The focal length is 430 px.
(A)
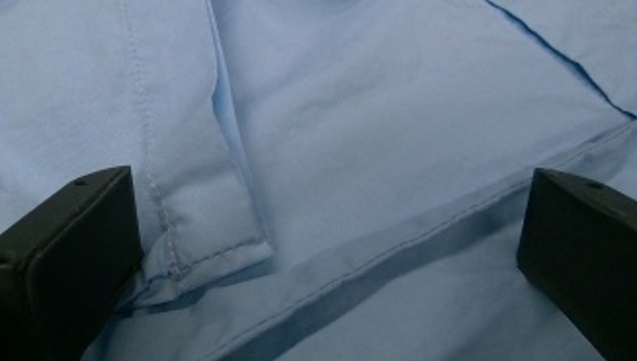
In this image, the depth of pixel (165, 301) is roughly 9 centimetres.
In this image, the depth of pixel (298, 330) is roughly 9 centimetres.
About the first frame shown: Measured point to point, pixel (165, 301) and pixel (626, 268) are 8 centimetres apart.
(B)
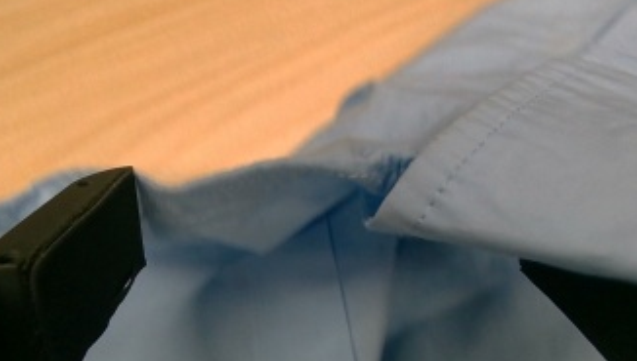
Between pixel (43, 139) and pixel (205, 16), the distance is 8 centimetres.
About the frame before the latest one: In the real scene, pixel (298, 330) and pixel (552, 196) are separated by 6 centimetres, point to point.
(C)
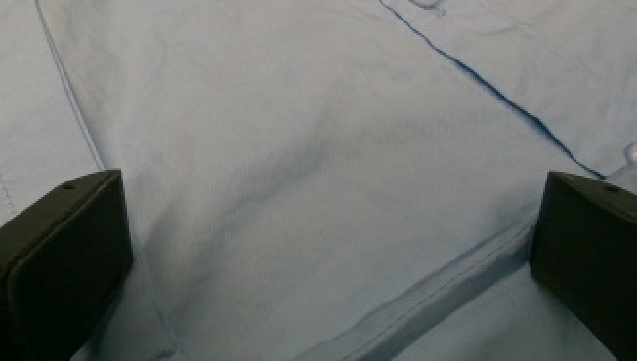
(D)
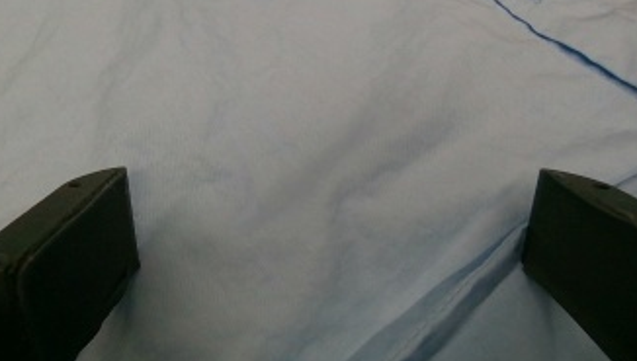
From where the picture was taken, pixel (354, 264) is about 10 centimetres away.
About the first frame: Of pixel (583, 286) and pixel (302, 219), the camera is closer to pixel (583, 286).
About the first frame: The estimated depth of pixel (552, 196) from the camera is 8 centimetres.
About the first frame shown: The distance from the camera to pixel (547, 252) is 9 centimetres.
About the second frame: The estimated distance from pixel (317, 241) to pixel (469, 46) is 9 centimetres.
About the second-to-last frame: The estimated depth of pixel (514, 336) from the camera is 8 centimetres.
